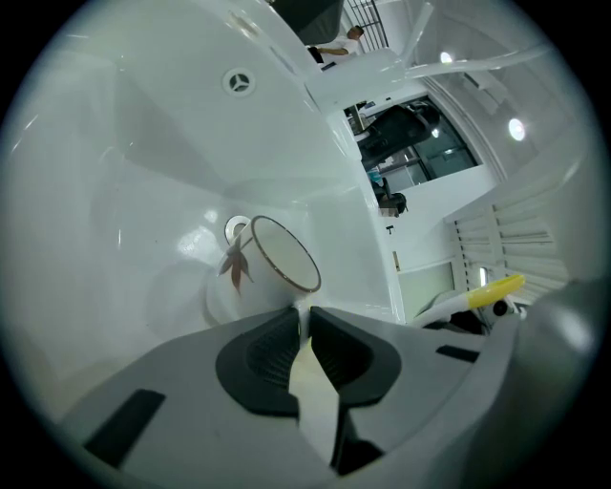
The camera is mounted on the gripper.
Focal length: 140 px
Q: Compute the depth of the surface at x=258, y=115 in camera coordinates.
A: The camera sees the surface at x=258, y=115 at a depth of 11.3 centimeters.
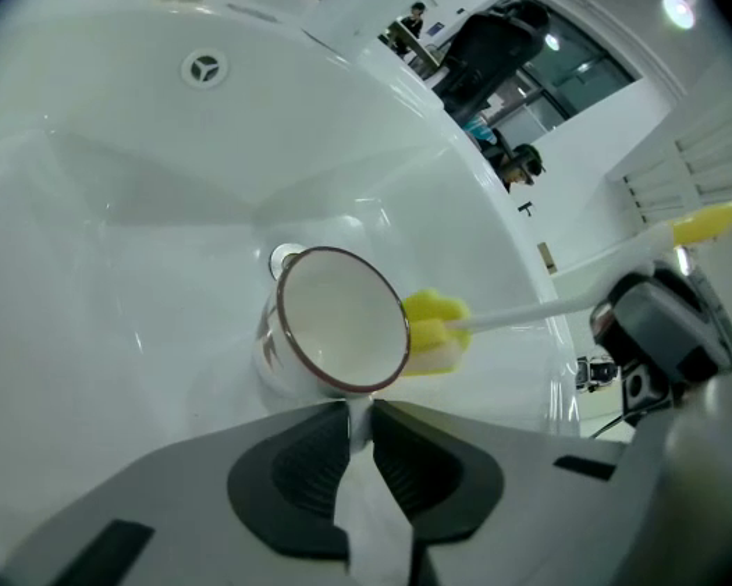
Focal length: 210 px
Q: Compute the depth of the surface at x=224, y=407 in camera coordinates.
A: The camera sees the surface at x=224, y=407 at a depth of 11.9 centimeters.
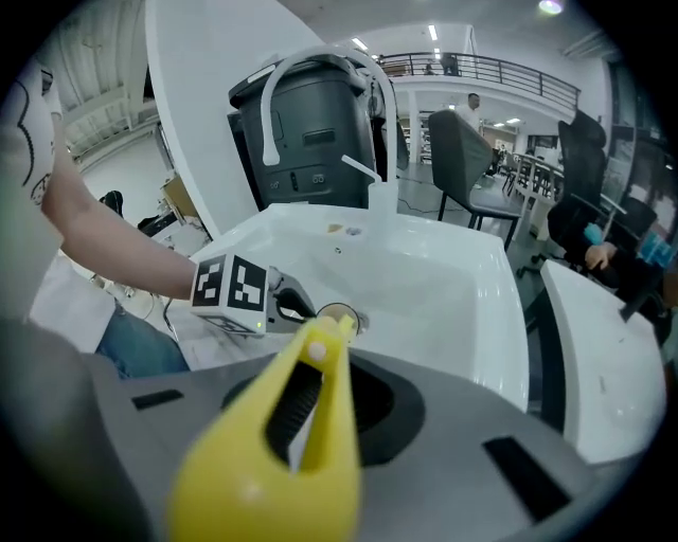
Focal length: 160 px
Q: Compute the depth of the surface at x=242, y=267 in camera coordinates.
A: The camera sees the surface at x=242, y=267 at a depth of 14.6 centimeters.
